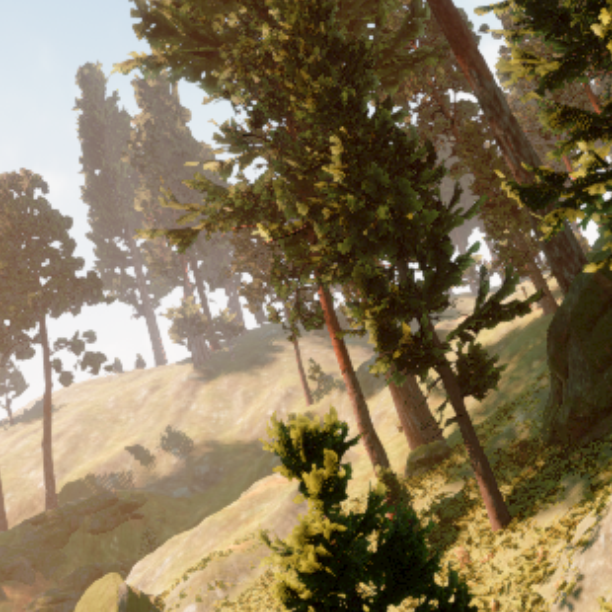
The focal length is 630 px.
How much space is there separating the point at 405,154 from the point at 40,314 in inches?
2059

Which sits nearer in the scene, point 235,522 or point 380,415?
point 235,522

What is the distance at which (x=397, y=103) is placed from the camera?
168 feet

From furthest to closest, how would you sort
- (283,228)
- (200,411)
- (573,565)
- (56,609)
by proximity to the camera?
(200,411), (56,609), (283,228), (573,565)

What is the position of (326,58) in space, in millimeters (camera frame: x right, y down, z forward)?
(889, -10735, 25811)

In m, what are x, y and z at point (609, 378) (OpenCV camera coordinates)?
(11.37, 2.57, 23.45)

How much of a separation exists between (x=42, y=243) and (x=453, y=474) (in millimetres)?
53854

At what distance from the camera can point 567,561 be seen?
670 inches

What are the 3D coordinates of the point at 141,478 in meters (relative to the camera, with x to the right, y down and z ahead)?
(-16.43, 16.72, 72.97)

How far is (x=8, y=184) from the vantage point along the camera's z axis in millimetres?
71731

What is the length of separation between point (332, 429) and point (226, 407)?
7217cm

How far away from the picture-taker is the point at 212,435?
75863 millimetres

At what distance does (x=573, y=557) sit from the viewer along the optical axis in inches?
646

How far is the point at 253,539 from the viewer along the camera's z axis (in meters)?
37.4

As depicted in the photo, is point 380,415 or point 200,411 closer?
point 380,415

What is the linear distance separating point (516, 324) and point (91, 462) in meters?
49.4

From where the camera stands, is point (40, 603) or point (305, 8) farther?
point (40, 603)

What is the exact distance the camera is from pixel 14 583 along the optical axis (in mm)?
55724

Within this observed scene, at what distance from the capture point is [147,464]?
7420 cm

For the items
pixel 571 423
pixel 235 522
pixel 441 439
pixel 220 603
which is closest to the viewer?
pixel 571 423

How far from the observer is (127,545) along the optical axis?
195 feet

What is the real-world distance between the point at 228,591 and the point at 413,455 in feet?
36.6

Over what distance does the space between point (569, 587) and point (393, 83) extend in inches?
1319
